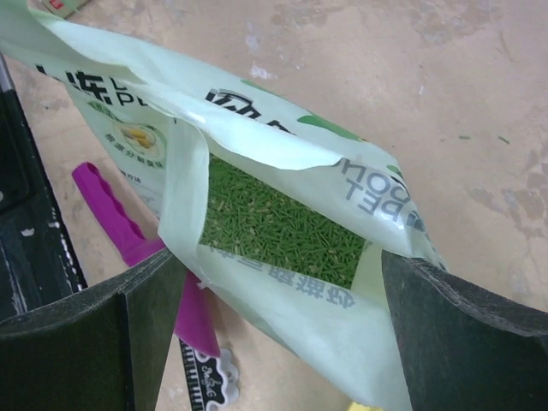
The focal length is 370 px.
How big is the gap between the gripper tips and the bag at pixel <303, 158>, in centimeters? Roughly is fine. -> 5 cm.
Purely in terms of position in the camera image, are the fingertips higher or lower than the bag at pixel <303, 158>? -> Lower.
